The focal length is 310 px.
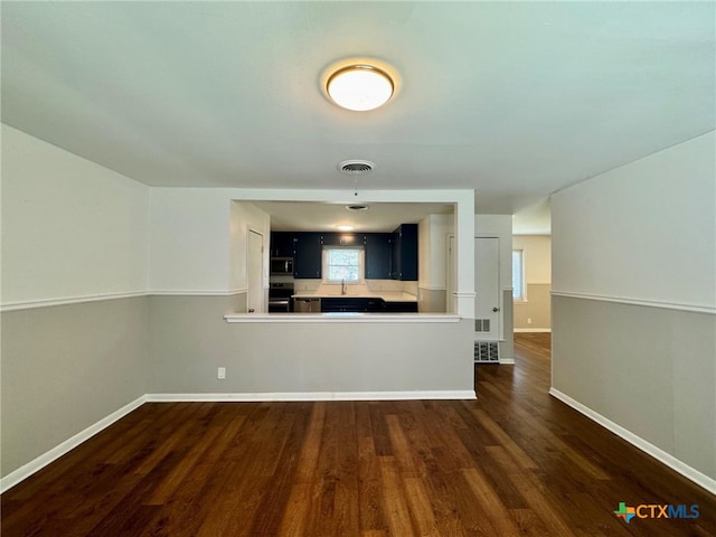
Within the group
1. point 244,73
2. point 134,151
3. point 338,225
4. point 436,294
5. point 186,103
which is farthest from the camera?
point 338,225

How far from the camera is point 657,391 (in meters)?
2.32

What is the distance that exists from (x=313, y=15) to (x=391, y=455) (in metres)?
2.62

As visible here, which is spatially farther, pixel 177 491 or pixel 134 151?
pixel 134 151

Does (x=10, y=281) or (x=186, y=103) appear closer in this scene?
(x=186, y=103)

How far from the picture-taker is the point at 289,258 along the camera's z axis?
6.38m

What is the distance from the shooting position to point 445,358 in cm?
339

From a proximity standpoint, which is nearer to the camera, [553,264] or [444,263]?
[553,264]

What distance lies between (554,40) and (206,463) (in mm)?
3100

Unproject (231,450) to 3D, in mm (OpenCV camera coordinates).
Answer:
(-976, 1398, 2348)

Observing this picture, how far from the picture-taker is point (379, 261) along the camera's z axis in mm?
6398

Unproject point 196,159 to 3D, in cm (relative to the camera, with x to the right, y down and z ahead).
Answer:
(-133, -90, 251)

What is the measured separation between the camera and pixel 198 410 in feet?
10.0

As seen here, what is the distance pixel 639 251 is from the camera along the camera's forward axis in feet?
8.20

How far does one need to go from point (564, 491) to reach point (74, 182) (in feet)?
13.5

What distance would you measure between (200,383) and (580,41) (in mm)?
3914

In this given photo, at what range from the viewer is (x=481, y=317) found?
4871 millimetres

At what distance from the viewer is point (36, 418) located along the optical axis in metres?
2.10

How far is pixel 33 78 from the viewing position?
1456mm

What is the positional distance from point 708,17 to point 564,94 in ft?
1.63

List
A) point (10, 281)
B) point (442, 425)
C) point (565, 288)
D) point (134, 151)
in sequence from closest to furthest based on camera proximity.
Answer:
point (10, 281), point (134, 151), point (442, 425), point (565, 288)

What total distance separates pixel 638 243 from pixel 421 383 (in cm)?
234

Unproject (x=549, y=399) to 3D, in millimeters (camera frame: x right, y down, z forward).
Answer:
(2124, 1455, 3381)
